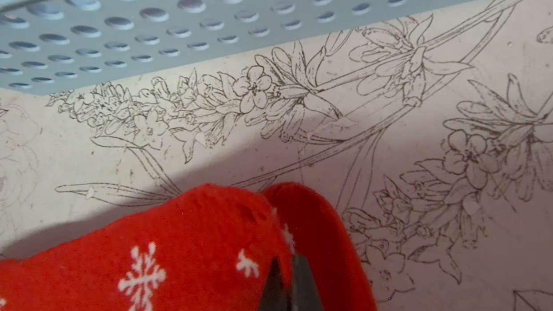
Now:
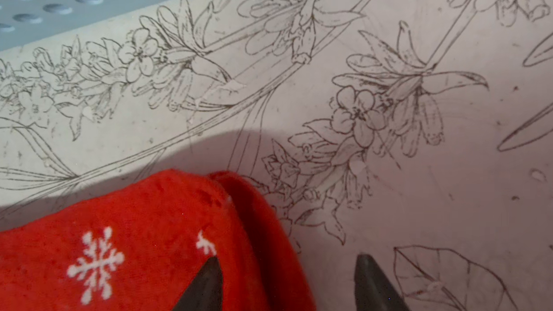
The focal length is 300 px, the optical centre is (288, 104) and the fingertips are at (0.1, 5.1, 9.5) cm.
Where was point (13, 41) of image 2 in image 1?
[133, 71]
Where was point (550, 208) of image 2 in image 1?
out of view
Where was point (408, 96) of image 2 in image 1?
[520, 143]
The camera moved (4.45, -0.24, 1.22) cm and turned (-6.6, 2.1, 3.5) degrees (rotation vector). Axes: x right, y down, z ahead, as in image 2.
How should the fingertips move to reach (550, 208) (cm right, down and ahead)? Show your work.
In image 1: out of view, so can't triangulate
Estimated depth: about 10.1 cm
Right of the camera: about 8.9 cm
Down from the camera: about 3.3 cm
From the fingertips = (right, down, depth) - fingertips = (8.9, 3.3, 10.1) - (0.1, 5.1, 9.5) = (8.8, -1.8, 0.6) cm
Would closing now pinch that exact spot? no
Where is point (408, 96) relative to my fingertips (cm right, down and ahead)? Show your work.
In image 1: (520, 143)
Lens distortion: small
With the camera's turn undone = (520, 143) rotated by (6.6, -2.1, -3.5) degrees = (503, 94)
Disparity in x = 503 - 408 = 95 px
Pixels from centre = 503 - 288 = 215 px
Depth = (focal length * move right - pixels from centre * move ahead) / disparity = (300 * 4.45 - 215 * 1.22) / 95 = (1335 - 262.3) / 95 = 1072.7 / 95 = 11.3 cm
Right of the camera = (x - centre x) * depth / focal length = (408 - 288) * 11.3 / 300 = 4.5 cm
Down from the camera = (y - centre y) * depth / focal length = (96 - 104) * 11.3 / 300 = -0.3 cm
From the fingertips = (right, down, depth) - fingertips = (4.5, -0.3, 11.3) - (0.1, 5.1, 9.5) = (4.4, -5.4, 1.8) cm
Would closing now pinch that exact spot? no
